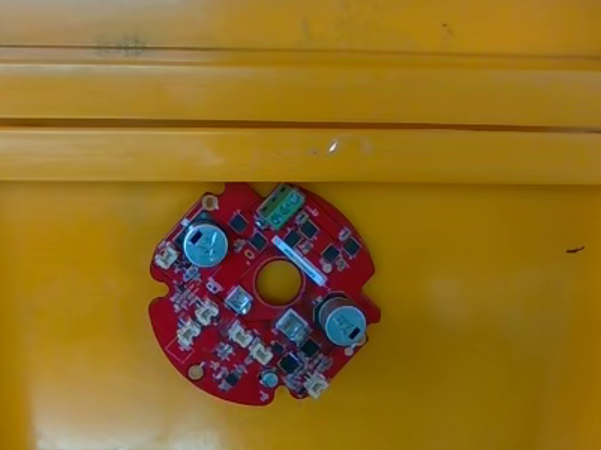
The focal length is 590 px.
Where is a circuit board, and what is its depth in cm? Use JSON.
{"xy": [213, 318], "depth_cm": 23.7}
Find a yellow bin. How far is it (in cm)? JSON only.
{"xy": [456, 38], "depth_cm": 21.7}
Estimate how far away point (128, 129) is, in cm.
16.4
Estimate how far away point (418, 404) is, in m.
0.27
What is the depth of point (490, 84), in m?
0.16
